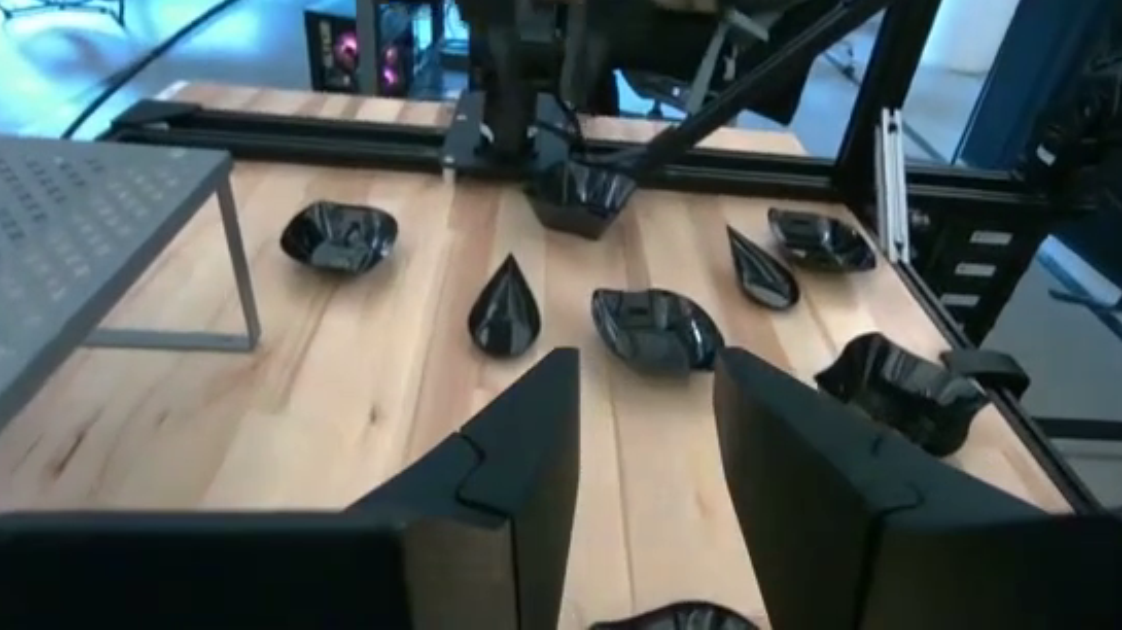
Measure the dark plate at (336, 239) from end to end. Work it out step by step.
Actual span ~ 8.0 cm
Edges: (285, 231), (394, 244)
Apparent span = sqrt((394 - 285)**2 + (244 - 231)**2) = 110 px
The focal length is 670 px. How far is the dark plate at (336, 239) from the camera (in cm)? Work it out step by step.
Depth = focal length * actual span / apparent span = 670 * 8.0 / 110 = 48.7 cm
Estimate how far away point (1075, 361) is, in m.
1.985
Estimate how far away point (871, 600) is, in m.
0.060
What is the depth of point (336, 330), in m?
0.459
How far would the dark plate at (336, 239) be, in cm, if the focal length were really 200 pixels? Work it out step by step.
Depth = focal length * actual span / apparent span = 200 * 8.0 / 110 = 14.5 cm
